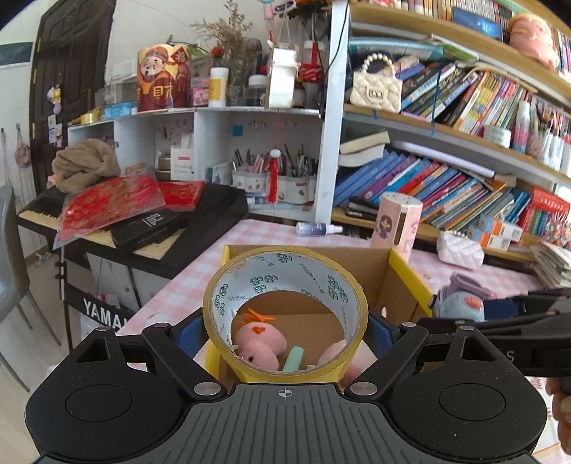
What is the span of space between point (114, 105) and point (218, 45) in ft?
1.53

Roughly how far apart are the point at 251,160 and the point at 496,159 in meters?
0.82

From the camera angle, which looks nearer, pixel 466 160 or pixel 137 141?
pixel 466 160

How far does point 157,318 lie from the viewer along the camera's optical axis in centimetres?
35.6

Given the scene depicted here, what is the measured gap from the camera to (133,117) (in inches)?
32.95

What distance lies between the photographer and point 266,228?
679 mm

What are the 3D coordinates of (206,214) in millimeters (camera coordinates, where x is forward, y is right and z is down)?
(618, -194, -76)

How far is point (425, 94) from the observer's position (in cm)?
53.2

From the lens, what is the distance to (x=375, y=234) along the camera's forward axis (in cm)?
48.6

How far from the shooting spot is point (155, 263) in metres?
0.49

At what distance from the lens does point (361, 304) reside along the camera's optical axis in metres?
0.12

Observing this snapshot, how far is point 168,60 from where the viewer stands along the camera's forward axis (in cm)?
62.7

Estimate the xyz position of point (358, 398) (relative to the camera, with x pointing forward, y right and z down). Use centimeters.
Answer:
(5.6, 1.8, 3.7)

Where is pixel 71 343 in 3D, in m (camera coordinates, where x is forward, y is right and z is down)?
(0.939, -1.073, 0.484)

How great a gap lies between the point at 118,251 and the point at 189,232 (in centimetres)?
16.9

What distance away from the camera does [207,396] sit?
5.7 cm

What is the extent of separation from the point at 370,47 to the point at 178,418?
72.5 cm

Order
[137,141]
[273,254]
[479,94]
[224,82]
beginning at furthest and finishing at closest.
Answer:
1. [137,141]
2. [224,82]
3. [479,94]
4. [273,254]

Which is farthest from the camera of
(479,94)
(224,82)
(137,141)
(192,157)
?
(137,141)

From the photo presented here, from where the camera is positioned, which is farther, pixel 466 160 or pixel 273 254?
pixel 466 160

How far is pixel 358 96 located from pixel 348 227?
0.34m

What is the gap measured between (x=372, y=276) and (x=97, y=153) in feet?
3.33

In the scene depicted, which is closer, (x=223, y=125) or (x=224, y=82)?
(x=224, y=82)
